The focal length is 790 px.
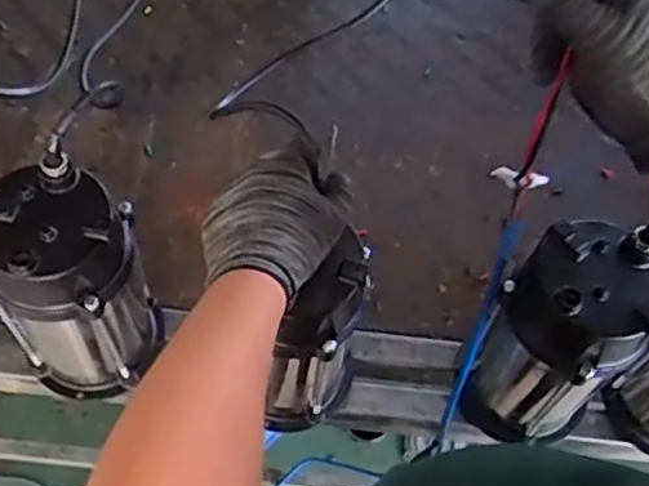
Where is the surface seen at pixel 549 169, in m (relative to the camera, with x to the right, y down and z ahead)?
(0.281, -0.092, 0.987)

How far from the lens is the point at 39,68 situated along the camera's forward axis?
40.76 inches

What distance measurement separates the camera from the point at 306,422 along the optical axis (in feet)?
2.653

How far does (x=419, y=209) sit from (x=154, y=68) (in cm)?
40.2

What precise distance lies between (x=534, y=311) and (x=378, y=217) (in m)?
0.317

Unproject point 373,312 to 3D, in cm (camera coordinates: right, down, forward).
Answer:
(5.5, 7.9, 88.8)

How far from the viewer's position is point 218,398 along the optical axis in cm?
43.4

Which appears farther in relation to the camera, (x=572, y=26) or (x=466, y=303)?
(x=466, y=303)

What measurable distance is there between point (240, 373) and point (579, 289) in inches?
12.06

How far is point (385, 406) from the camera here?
2.721 feet

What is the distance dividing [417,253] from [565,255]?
0.289m

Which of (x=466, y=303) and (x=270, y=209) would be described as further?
(x=466, y=303)

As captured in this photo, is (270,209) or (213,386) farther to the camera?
(270,209)

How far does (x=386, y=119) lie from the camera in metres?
1.022

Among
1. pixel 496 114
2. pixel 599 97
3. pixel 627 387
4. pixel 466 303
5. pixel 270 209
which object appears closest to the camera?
pixel 599 97

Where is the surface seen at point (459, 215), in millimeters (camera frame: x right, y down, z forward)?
(162, -32, 941)

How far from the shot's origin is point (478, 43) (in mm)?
1047

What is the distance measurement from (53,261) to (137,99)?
17.41 inches

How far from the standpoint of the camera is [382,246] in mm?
924

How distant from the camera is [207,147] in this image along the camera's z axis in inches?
38.69

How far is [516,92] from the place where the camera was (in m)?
0.990

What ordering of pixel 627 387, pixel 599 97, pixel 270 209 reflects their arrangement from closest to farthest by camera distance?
pixel 599 97, pixel 270 209, pixel 627 387
